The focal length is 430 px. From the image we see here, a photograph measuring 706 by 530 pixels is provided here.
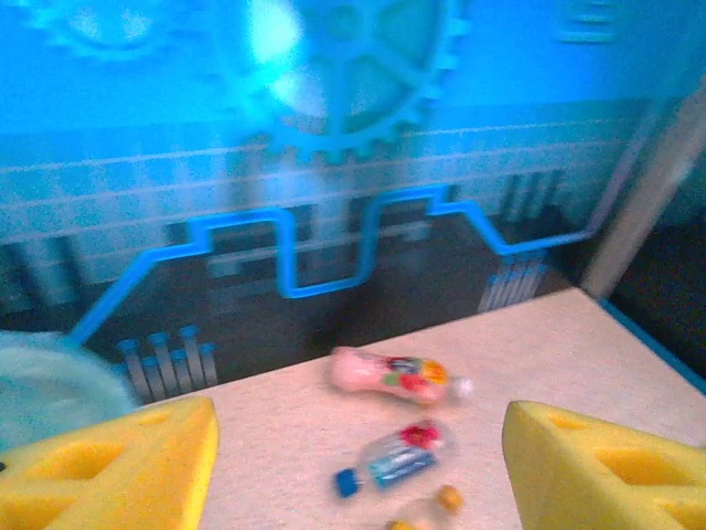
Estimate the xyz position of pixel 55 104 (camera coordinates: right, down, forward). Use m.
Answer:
(-0.251, -0.135, 0.359)

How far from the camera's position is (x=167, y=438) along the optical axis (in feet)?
0.235

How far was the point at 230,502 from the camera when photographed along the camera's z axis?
1.707 ft

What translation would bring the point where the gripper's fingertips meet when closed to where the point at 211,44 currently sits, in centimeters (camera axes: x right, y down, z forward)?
(-12.8, -23.0, 28.6)

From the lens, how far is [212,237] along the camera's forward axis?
1.633 ft

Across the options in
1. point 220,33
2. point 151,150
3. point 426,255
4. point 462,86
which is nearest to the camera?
point 220,33

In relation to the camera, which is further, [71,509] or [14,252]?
[14,252]

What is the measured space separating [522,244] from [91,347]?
0.670m

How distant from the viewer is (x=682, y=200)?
2.401ft

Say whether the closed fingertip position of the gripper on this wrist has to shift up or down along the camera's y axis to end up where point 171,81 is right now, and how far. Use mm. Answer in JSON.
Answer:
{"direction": "up", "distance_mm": 199}

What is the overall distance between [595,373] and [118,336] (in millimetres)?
742

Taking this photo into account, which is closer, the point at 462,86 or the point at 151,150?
the point at 151,150

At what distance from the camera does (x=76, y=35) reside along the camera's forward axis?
0.338 meters

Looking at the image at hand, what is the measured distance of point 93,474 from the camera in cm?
7.2

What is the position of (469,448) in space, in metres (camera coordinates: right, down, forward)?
(0.165, 0.261, 0.604)

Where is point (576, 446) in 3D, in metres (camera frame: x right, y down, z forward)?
(0.036, 0.029, 0.068)

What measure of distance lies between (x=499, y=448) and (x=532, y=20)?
0.557m

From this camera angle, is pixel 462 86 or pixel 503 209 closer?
pixel 462 86

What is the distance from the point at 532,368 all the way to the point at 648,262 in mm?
320

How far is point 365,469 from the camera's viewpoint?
525mm

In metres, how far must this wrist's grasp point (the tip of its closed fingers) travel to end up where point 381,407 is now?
0.581

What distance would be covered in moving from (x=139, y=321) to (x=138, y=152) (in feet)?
0.723

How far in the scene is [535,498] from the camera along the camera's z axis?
7.8cm

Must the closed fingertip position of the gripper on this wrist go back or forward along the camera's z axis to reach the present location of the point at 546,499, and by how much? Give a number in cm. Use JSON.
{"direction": "back", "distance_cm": 2.0}

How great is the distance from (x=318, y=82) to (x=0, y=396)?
1.256 feet

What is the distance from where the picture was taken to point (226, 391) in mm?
642

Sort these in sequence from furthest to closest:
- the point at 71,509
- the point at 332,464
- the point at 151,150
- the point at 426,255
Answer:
the point at 426,255, the point at 332,464, the point at 151,150, the point at 71,509
